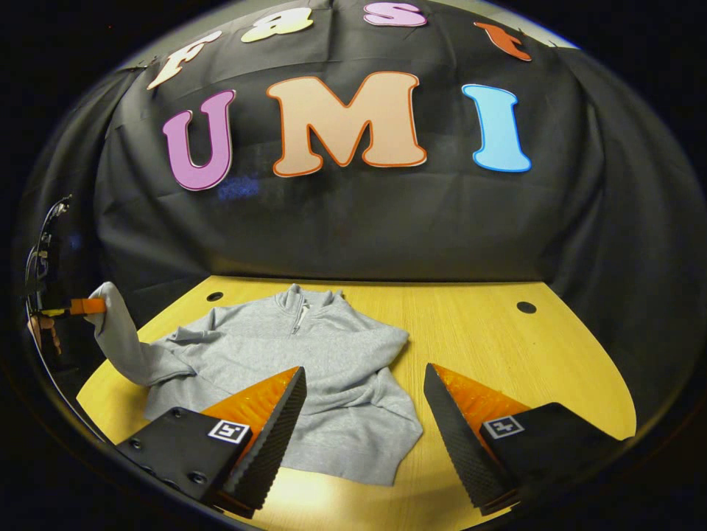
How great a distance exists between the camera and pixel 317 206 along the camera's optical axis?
581 millimetres

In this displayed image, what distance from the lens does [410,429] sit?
9.08 inches

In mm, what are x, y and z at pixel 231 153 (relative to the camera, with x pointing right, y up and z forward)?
(-319, 332, 490)

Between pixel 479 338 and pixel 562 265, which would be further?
pixel 562 265

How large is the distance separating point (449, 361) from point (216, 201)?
724 millimetres

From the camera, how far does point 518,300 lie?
19.23 inches

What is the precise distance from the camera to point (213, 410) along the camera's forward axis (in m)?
0.078

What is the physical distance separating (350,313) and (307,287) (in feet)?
0.739

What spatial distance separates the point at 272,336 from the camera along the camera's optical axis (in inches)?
17.53

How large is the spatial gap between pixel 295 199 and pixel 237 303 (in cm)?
35.1

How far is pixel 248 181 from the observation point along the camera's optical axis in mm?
554

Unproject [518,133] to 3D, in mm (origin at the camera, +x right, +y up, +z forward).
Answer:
(430, 403, 414)

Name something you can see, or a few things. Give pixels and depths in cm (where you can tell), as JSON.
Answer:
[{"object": "raised sleeve", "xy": [116, 340]}, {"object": "yellow wooden table", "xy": [496, 354], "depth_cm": 34.3}, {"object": "grey zip-neck sweatshirt", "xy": [330, 353], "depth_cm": 36.2}]

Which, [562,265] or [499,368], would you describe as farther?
[562,265]

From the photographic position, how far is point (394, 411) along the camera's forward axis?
0.837 feet

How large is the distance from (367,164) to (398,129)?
0.127 m

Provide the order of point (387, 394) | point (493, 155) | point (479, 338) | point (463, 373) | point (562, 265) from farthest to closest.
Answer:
1. point (562, 265)
2. point (493, 155)
3. point (479, 338)
4. point (463, 373)
5. point (387, 394)

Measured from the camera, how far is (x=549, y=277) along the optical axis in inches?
21.43
